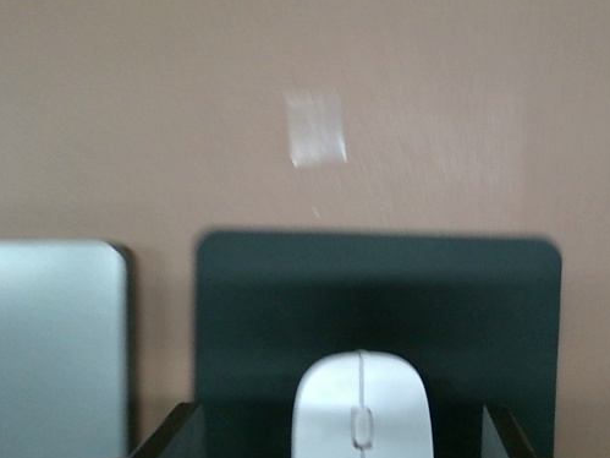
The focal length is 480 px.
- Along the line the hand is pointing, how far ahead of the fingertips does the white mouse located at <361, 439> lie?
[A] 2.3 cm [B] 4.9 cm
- A
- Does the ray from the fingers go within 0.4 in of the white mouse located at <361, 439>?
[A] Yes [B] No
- B
